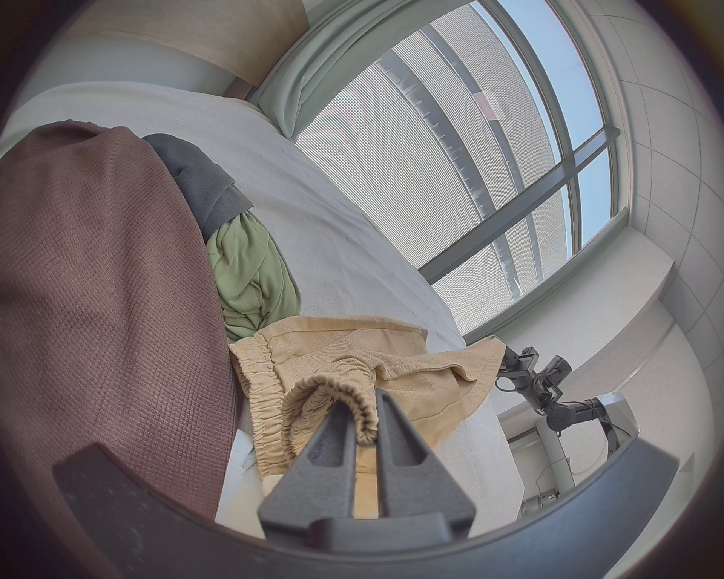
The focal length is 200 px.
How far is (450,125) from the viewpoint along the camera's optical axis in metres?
0.879

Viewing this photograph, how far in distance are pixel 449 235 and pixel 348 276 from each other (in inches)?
50.07

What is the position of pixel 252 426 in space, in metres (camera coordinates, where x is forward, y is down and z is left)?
(0.111, 0.097, 0.078)

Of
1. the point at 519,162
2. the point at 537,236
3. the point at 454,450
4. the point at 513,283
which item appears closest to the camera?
the point at 454,450

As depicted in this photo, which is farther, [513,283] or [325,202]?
[513,283]

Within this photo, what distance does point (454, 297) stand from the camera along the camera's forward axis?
5.452 ft

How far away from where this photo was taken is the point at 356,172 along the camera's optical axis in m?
1.022

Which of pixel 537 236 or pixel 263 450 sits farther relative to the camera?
pixel 537 236

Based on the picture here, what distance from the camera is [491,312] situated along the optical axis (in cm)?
184.9

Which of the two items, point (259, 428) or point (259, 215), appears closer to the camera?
point (259, 428)

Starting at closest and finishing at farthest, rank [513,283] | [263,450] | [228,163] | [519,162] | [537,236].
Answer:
[263,450]
[228,163]
[519,162]
[537,236]
[513,283]

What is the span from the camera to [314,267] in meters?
0.309

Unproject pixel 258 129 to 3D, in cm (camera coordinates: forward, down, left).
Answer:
(48.3, -53.4, 34.3)

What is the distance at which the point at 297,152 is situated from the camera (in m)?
0.719

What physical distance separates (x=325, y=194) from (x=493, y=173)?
4.072 feet

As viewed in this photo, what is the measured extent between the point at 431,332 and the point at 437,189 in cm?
97.1

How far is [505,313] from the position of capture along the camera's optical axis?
1.765 meters

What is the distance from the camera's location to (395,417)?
0.207 feet

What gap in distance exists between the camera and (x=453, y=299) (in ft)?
5.486

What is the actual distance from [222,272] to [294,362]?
100mm

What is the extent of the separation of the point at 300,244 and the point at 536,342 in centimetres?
232.7

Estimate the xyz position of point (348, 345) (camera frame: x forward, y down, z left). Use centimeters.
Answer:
(24.2, 6.9, 1.6)

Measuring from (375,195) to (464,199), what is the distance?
2.111 feet
